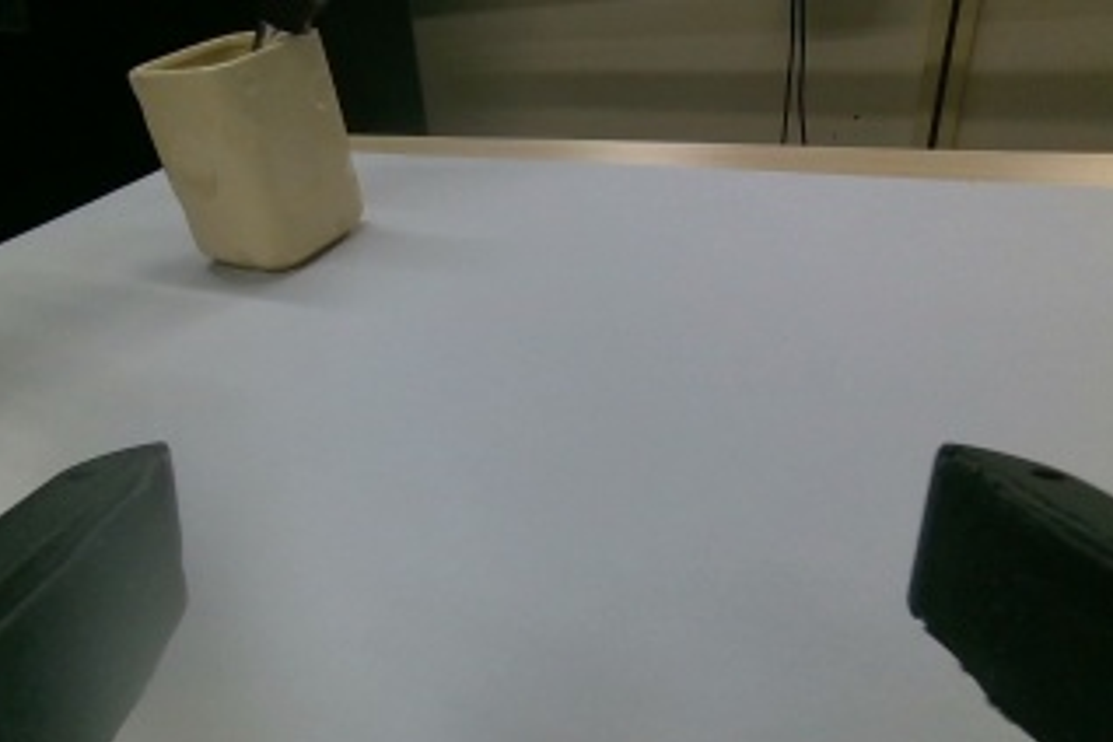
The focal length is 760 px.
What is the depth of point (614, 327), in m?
0.31
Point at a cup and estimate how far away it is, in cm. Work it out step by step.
Location: (253, 148)
Edge pixels: (169, 180), (336, 108)
Apparent size = sqrt((336 - 169)^2 + (180 - 108)^2) = 182 px
Actual size ≈ 9.7 cm
Depth = focal length * actual size / apparent size = 760 * 9.7 / 182 = 40.5 cm
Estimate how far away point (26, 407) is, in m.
0.34
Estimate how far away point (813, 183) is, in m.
0.39
